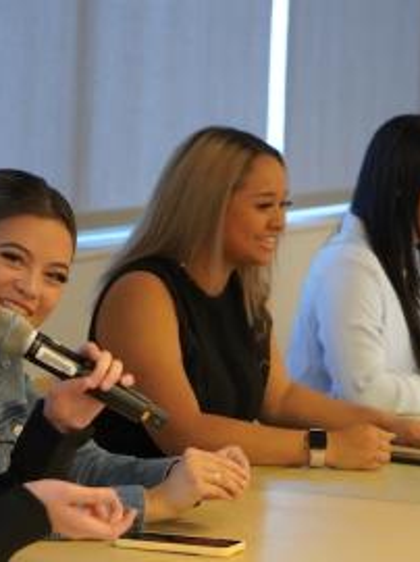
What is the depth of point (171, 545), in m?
3.086
